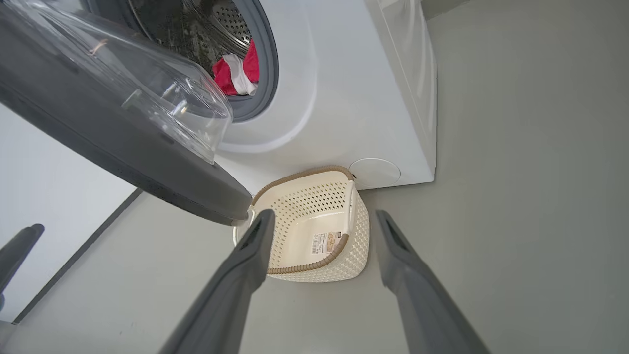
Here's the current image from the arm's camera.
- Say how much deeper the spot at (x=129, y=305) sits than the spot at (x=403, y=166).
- 42.8cm
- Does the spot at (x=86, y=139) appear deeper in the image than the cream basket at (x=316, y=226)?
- no
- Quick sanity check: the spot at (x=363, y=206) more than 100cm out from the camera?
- no
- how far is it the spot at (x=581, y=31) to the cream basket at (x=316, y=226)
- 76.9cm
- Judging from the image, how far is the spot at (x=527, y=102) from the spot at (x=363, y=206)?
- 41.6cm
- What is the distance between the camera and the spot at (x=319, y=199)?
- 60.6cm
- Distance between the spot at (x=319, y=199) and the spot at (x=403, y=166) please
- 22.3cm
